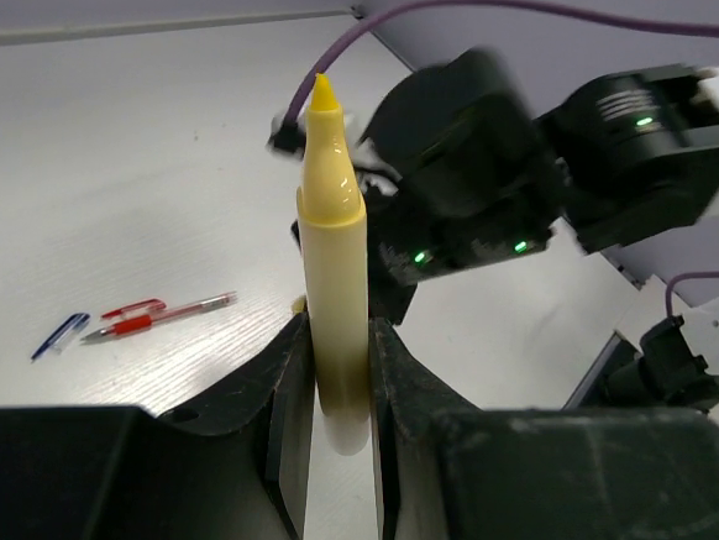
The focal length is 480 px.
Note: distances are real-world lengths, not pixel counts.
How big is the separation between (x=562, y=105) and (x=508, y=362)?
0.380 metres

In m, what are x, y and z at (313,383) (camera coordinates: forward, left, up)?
(0.091, 0.009, -0.021)

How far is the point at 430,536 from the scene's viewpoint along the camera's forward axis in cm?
2.9

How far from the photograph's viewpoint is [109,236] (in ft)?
1.466

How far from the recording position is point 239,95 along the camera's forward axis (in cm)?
63.3

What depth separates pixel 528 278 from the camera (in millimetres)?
653

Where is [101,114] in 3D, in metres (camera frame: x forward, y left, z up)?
(0.526, 0.281, 0.170)

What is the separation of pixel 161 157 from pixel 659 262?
0.743 m

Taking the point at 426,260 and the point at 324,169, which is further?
the point at 426,260

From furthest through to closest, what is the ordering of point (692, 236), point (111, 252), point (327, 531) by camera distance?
1. point (692, 236)
2. point (111, 252)
3. point (327, 531)

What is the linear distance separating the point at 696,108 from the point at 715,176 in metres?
0.038

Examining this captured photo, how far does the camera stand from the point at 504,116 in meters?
0.204

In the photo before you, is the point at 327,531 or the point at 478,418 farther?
the point at 327,531

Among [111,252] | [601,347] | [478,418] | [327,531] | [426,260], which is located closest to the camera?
[478,418]

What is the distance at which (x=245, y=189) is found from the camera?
0.544 m

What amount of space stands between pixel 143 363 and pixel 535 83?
0.714 metres

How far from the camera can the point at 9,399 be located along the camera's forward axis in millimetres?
344

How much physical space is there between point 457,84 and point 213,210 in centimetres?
36.2

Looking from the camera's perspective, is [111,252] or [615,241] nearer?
[615,241]

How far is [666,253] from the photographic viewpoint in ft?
2.466

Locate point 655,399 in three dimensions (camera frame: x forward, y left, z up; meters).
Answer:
(0.509, -0.316, -0.139)

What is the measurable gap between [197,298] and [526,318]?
398 millimetres

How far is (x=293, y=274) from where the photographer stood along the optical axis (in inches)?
19.87
